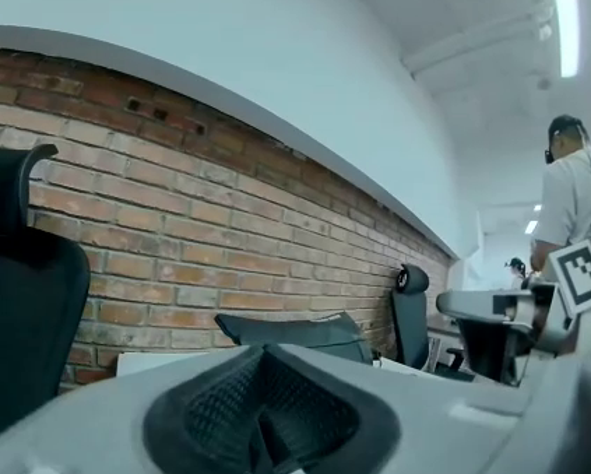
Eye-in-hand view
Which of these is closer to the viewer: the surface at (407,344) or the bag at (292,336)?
the bag at (292,336)
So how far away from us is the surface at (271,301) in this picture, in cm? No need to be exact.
66 cm
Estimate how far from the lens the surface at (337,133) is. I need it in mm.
706 mm
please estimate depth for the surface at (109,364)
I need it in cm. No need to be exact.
34 cm
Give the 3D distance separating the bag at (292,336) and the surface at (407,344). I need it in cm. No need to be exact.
104 cm
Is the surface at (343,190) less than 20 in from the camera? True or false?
false
